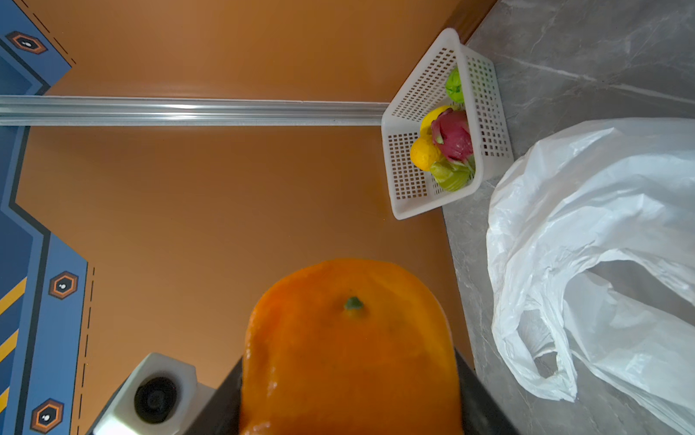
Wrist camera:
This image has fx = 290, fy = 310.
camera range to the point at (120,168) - 62 centimeters
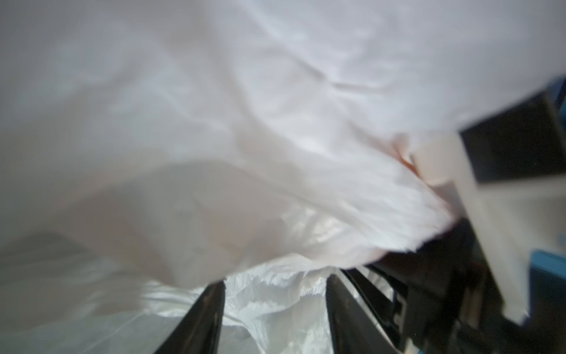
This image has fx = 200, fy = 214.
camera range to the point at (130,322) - 11 centimeters
